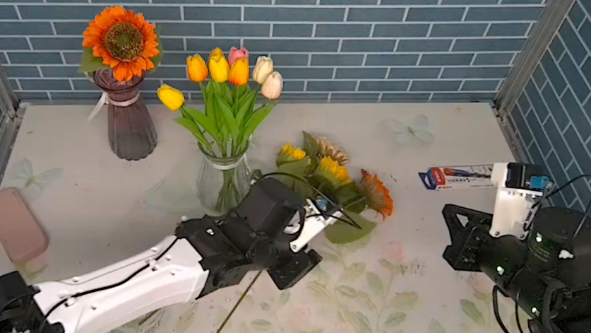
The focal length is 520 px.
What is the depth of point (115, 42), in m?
0.75
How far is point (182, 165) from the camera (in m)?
1.12
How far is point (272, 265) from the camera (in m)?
0.70
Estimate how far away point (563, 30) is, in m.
1.07
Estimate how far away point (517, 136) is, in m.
1.24
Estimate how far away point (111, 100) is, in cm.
101.8
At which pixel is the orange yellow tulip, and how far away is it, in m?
(219, 64), 0.862 m
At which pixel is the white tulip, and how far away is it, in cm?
(262, 68), 86.5 cm
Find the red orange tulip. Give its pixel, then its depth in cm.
(237, 69), 84.4 cm
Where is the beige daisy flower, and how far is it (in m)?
(325, 148), 1.067 m
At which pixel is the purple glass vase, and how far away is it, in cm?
(131, 134), 108.0 cm
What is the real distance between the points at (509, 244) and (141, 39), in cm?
55.3
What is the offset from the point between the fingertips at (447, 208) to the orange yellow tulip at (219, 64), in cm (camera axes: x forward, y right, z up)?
13.6, -32.3, 22.2
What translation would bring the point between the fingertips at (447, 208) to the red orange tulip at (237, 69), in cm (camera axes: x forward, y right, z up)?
11.8, -29.3, 21.1
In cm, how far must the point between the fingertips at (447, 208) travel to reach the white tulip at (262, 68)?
36.0
